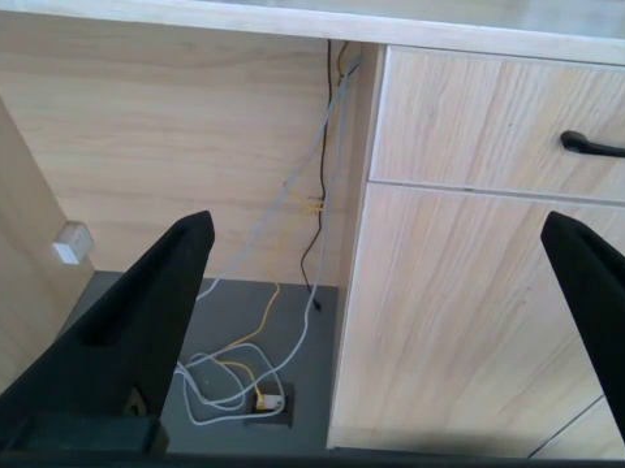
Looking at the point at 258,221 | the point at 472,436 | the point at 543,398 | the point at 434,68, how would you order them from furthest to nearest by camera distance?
the point at 258,221 → the point at 472,436 → the point at 543,398 → the point at 434,68

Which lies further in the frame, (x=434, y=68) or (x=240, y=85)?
(x=240, y=85)

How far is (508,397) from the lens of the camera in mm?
649

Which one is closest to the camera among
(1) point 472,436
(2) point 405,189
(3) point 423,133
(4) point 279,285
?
(3) point 423,133

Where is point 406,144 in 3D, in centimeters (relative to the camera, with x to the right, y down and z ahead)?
(7.7, -7.2, 34.9)

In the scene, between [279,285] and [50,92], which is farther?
[279,285]

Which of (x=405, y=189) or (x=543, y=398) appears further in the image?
(x=543, y=398)

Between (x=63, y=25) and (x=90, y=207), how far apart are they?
0.430 m

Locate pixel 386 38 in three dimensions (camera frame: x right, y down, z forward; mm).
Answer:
(50, -134, 294)

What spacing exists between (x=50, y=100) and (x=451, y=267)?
82.0cm

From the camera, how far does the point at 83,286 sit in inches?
46.33

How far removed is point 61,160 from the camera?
3.183 ft

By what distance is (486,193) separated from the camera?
375mm

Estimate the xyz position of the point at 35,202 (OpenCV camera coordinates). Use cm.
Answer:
(-59.2, -6.8, 97.9)

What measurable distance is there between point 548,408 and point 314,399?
506 millimetres

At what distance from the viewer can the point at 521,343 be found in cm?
54.2

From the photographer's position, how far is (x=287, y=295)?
1.166m

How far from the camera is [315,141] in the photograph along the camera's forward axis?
87.2 centimetres

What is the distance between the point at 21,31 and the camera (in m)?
0.778

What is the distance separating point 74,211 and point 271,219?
18.56 inches

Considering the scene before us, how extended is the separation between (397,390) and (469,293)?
26.3 cm

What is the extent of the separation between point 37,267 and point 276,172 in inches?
22.51

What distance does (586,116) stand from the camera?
0.315 meters
